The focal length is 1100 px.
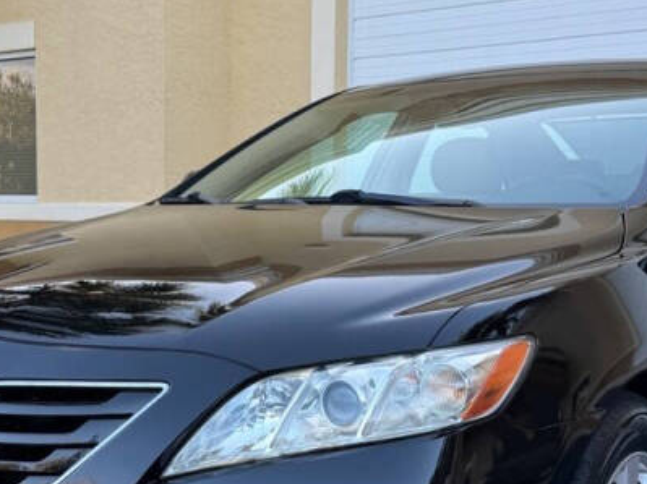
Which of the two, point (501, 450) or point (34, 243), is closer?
point (501, 450)

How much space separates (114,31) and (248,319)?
859cm

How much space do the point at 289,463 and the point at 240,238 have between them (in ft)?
3.17

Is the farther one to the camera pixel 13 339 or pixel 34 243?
pixel 34 243

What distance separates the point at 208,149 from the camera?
401 inches

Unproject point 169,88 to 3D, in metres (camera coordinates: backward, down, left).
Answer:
(-9.77, -1.35, 1.36)

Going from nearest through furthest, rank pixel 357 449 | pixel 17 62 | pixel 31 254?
pixel 357 449 → pixel 31 254 → pixel 17 62

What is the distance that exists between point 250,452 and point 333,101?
2323 mm

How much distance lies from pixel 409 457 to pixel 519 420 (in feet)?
0.75

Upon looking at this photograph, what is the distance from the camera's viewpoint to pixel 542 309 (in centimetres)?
200

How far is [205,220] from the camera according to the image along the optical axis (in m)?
2.96

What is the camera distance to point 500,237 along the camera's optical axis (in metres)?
2.40

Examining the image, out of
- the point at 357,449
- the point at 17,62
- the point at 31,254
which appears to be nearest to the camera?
the point at 357,449

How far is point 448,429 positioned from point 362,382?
16 cm

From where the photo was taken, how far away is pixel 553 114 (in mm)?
3159

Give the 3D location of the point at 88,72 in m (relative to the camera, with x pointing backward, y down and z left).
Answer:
(-10.34, -1.58, 2.19)

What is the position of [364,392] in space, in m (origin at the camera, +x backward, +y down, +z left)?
(-1.82, 0.25, -0.07)

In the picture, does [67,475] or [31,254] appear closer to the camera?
[67,475]

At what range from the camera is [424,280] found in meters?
2.08

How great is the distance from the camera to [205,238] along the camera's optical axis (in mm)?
2666

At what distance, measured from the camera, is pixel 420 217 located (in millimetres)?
2728

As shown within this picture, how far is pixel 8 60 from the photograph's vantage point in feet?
37.0

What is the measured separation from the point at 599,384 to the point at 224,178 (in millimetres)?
1855
